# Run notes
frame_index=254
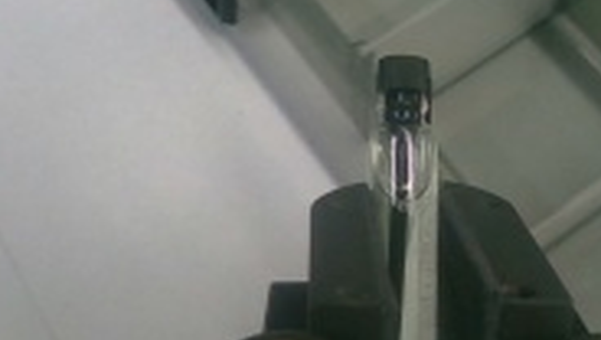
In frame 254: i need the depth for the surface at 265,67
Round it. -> Estimated at 19cm.
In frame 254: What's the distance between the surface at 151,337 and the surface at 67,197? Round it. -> Approximately 4cm.
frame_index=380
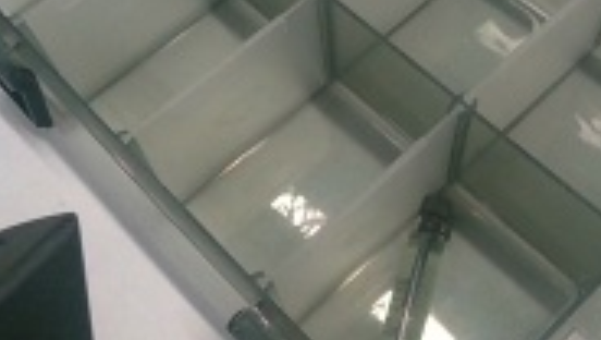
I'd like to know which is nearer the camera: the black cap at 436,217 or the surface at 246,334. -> Should be the surface at 246,334.
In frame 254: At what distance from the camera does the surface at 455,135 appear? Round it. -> The surface at 455,135 sits about 18cm away.
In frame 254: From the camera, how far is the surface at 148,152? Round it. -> I'd estimate 19cm.
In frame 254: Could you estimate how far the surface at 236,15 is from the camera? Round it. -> Somewhere near 19cm.
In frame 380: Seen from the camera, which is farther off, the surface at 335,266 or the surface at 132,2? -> The surface at 132,2 is deeper.
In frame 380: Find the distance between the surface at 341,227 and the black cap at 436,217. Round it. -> About 4cm apart.
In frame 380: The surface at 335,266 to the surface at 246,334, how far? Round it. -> 3cm
